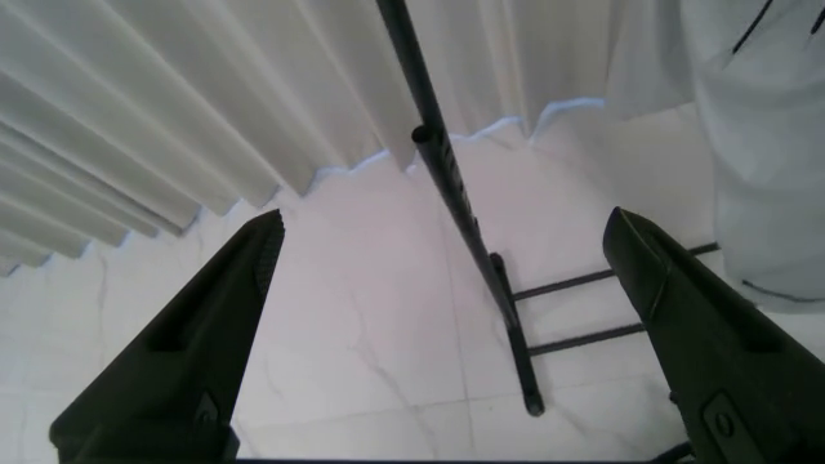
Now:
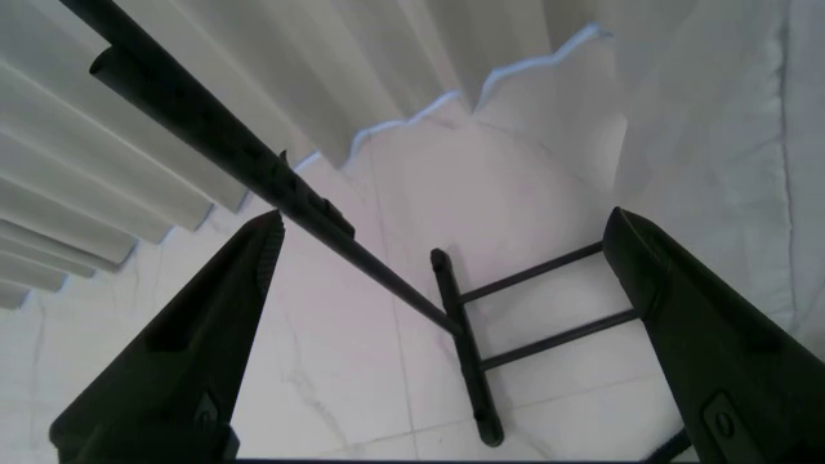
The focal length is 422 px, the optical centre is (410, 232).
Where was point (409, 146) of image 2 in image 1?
[469, 158]
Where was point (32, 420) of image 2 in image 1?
[100, 361]
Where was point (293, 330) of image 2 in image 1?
[358, 307]
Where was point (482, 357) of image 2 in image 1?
[528, 345]
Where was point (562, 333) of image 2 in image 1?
[598, 333]
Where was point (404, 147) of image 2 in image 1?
[464, 159]
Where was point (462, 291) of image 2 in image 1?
[514, 291]
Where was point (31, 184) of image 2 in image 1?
[133, 152]
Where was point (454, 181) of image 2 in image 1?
[510, 195]
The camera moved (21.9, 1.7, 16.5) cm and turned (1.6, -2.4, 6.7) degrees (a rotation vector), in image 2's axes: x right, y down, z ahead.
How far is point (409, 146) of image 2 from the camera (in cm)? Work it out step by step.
In image 1: (469, 158)
Lens distortion: small
Corrected for the turn = (469, 158) rotated by (-1.6, 2.4, -6.7) degrees = (478, 162)
Shift in x = 478 − 409 = 69 px
Pixels from centre = 478 − 410 = 68 px
Depth = (focal length × move right − pixels from centre × move ahead) ÷ shift = (422 × 21.9 − 68 × 16.5) ÷ 69 = (9241.8 − 1122) ÷ 69 = 8119.8 ÷ 69 = 117.7 cm
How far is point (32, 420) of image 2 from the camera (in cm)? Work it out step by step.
In image 1: (100, 361)
Lens distortion: small
Corrected for the turn = (100, 361) rotated by (-1.6, 2.4, -6.7) degrees = (141, 404)
Shift in x = 141 − 32 = 109 px
Pixels from centre = 141 − 410 = -269 px
Depth = (focal length × move right − pixels from centre × move ahead) ÷ shift = (422 × 21.9 − (-269) × 16.5) ÷ 109 = (9241.8 − (-4438.5)) ÷ 109 = 13680.3 ÷ 109 = 125.5 cm
